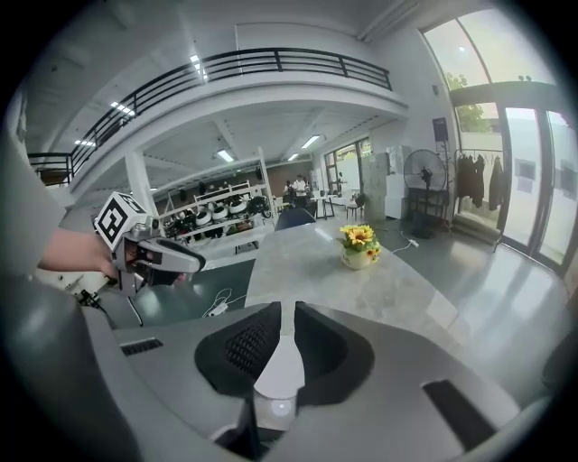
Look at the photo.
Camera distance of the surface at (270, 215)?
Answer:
2.05 metres
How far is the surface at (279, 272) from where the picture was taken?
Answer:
0.61 metres
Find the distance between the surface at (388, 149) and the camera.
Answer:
2.81 metres
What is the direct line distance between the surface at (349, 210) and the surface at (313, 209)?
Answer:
3.01 metres
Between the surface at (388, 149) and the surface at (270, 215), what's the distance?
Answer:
3.66 metres
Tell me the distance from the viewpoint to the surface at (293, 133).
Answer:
3.42 metres
